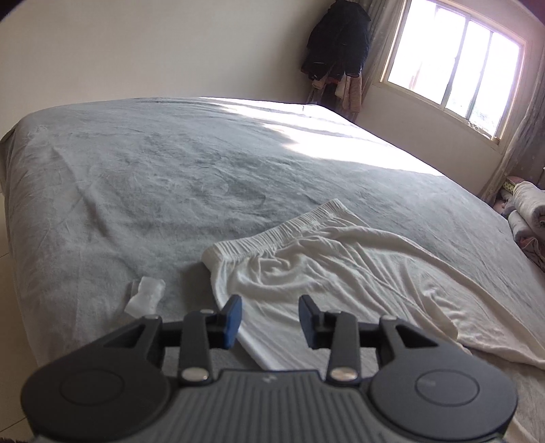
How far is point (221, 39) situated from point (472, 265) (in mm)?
1918

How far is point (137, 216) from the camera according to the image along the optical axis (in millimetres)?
245

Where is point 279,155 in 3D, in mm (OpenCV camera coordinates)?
(21, -171, 496)

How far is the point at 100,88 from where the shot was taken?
1.009m

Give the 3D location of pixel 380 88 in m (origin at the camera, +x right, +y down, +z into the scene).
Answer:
(1.139, -1.547, 2.089)

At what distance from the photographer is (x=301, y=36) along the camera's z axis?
1.841 meters

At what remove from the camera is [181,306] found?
0.181m

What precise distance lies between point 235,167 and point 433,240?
0.371m

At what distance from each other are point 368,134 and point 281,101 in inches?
54.40

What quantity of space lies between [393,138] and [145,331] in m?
2.712

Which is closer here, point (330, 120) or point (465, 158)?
point (330, 120)

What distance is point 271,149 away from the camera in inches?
20.20

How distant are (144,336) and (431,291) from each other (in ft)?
1.044

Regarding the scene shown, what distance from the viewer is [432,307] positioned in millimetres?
242

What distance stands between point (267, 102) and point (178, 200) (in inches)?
37.75

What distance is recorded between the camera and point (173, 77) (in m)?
1.334

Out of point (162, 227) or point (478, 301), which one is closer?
point (162, 227)

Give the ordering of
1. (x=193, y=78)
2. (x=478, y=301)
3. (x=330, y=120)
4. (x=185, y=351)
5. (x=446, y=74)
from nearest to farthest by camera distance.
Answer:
1. (x=185, y=351)
2. (x=478, y=301)
3. (x=330, y=120)
4. (x=193, y=78)
5. (x=446, y=74)

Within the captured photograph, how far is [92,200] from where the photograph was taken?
246 mm

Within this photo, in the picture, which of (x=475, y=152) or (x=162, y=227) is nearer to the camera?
(x=162, y=227)

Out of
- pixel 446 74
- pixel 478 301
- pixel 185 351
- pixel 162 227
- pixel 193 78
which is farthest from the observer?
pixel 446 74

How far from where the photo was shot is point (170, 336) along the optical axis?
0.091 metres

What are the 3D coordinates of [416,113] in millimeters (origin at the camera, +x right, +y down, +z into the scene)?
(1448, -1241, 1976)
